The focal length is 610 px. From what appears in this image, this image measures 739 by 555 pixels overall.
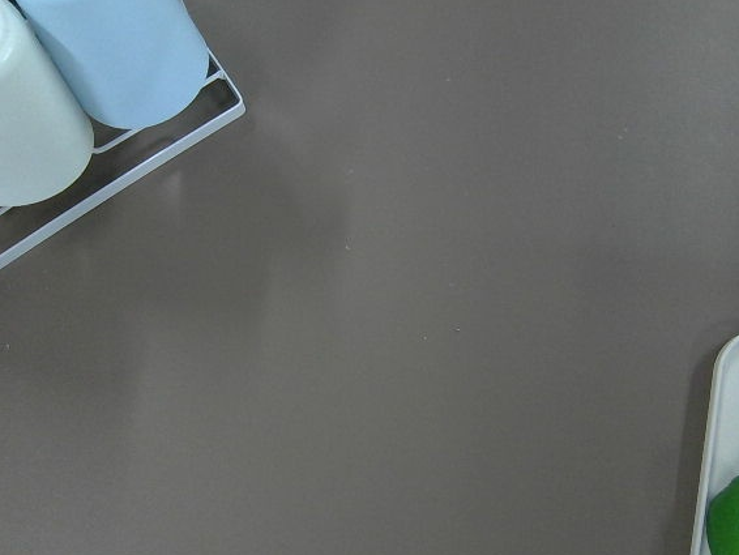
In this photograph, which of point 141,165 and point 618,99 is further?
point 618,99

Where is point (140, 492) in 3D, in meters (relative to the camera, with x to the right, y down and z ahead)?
(-0.141, 0.133, 0.370)

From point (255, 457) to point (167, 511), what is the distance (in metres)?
0.062

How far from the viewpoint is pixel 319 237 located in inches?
15.82

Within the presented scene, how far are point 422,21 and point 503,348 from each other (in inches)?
9.19

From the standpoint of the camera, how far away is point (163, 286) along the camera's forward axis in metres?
0.392

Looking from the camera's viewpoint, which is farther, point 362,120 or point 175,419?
point 362,120

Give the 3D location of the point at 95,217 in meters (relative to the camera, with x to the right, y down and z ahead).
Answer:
(-0.179, -0.039, 0.397)

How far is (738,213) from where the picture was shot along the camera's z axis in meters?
0.418

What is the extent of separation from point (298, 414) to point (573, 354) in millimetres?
183

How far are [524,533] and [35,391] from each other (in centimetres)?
31.8

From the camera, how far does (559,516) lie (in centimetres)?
38.0

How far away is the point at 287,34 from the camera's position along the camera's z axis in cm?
42.4

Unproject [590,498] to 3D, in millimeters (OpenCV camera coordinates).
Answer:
(140, 140, 382)

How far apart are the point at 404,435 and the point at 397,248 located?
12.1 centimetres

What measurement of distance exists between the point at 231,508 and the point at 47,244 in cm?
20.6

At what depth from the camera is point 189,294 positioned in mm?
392

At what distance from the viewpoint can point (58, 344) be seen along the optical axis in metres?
0.382

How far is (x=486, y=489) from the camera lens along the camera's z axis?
1.247 feet

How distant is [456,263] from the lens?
40.3 cm
